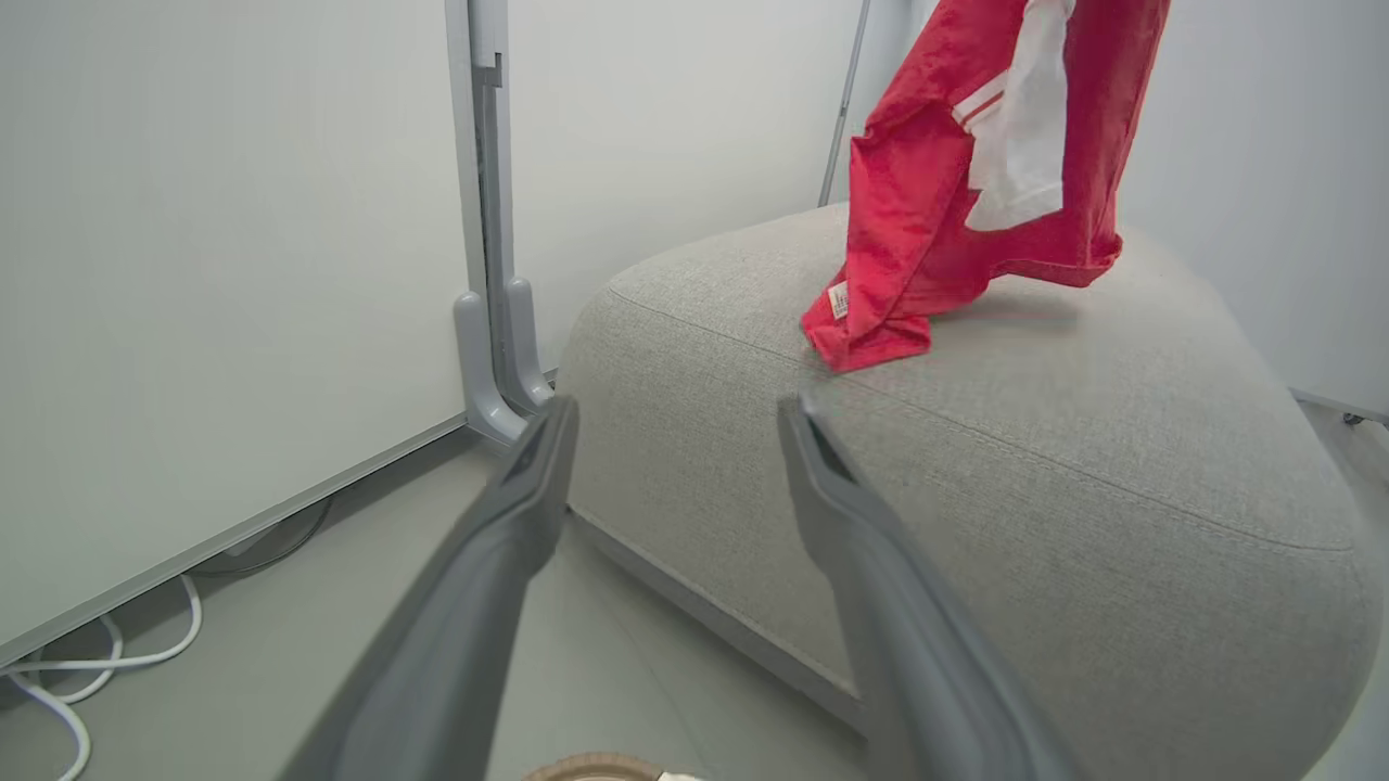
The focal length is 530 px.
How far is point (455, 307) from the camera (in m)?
0.63
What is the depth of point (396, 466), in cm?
70.9
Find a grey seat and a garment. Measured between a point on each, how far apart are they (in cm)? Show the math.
Grey seat: at (1087, 451), depth: about 28.0 cm
Garment: at (991, 148), depth: about 30.5 cm
Gap across the image: about 17.9 cm
Depth gap = 30.5 - 28.0 = 2.5 cm
Total distance = sqrt(gap across the image^2 + depth gap^2) = sqrt(17.9^2 + 2.5^2) = 18.1 cm
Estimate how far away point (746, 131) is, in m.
1.03
